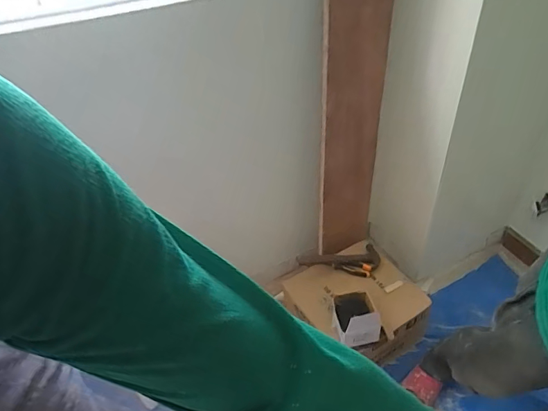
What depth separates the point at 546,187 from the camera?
136.7 centimetres

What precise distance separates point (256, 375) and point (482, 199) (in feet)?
5.003

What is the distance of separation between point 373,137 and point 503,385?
3.112 feet

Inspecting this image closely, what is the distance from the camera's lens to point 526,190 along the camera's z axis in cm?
142.6

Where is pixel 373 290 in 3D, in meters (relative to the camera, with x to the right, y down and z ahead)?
(0.335, 0.281, 1.324)

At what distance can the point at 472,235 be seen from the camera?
5.193ft

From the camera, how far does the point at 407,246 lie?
1.700 metres

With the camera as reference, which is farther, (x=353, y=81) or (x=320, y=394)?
(x=353, y=81)

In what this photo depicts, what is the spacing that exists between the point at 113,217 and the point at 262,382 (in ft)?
0.464

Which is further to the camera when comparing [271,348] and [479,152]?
[479,152]

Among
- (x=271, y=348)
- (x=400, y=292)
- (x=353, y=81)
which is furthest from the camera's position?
(x=353, y=81)

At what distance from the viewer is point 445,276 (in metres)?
1.609

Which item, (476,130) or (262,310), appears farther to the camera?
(476,130)

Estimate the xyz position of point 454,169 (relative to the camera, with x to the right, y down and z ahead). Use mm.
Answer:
(680, -136, 1493)

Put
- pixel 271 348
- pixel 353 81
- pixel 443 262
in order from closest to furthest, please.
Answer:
1. pixel 271 348
2. pixel 353 81
3. pixel 443 262

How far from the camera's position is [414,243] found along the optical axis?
1.681 metres

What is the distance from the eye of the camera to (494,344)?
73.0cm

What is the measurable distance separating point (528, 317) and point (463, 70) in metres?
0.699

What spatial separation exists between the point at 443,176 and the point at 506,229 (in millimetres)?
357

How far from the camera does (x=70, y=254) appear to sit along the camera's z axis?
19.7 cm

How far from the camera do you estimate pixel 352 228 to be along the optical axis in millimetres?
1501

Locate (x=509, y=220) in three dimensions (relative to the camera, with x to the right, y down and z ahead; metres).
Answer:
(0.937, 0.053, 1.527)

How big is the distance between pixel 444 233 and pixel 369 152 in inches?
19.24
